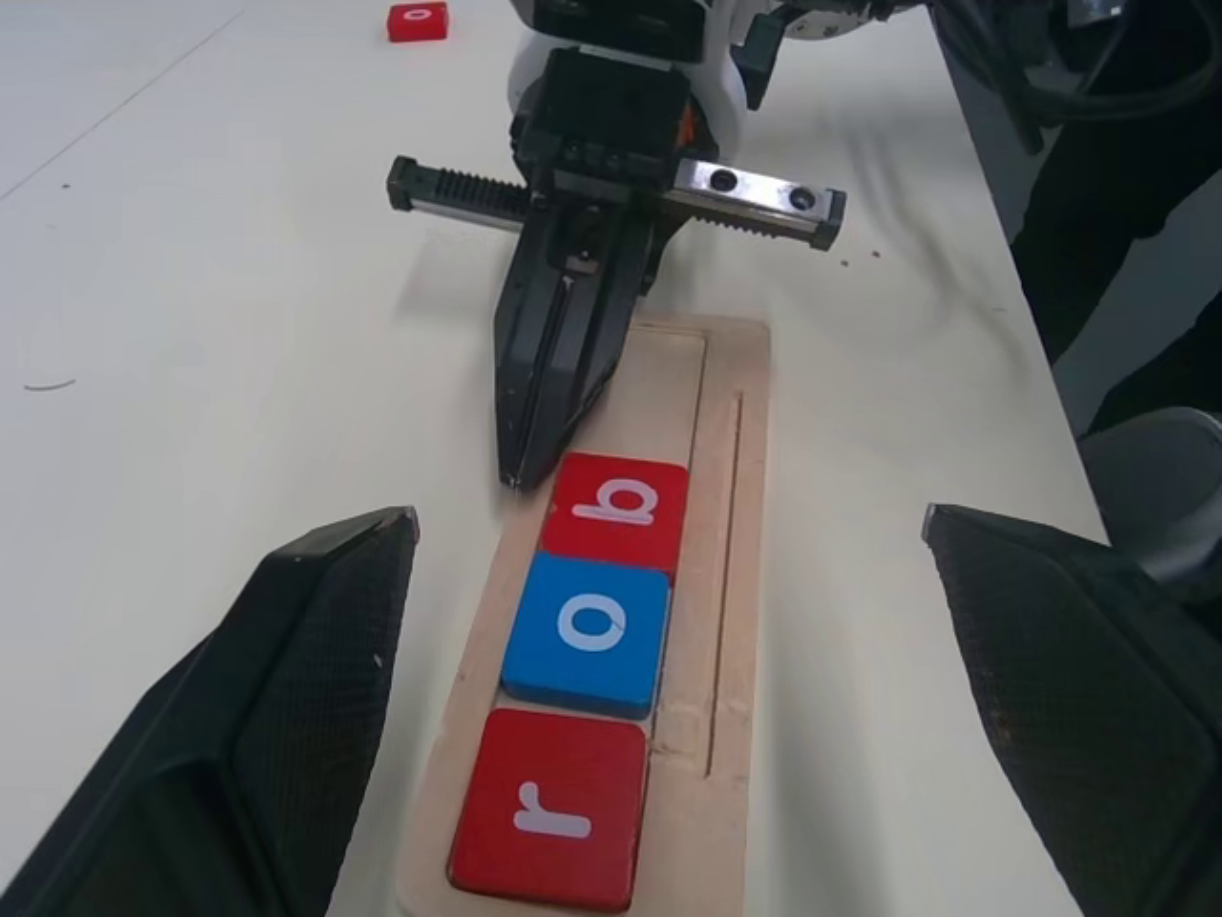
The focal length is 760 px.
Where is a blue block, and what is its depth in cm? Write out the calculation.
Position in the image: (587, 639)
Endpoints: (516, 622), (661, 648)
Span in pixels = sqrt((661 - 516)**2 + (648 - 622)**2) = 147 px
True span ~ 3.0 cm
Distance from the camera = focal length * true span / span in pixels = 760 * 3.0 / 147 = 15.5 cm
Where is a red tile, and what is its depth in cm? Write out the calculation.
Position in the image: (548, 826)
Endpoints: (466, 797), (640, 820)
Span in pixels = sqrt((640 - 466)**2 + (820 - 797)**2) = 176 px
True span ~ 3.1 cm
Distance from the camera = focal length * true span / span in pixels = 760 * 3.1 / 176 = 13.4 cm
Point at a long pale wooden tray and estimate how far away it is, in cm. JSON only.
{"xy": [684, 402], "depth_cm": 20.7}
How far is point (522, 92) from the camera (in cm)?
19.7
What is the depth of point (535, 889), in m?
0.12
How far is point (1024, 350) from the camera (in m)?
0.23
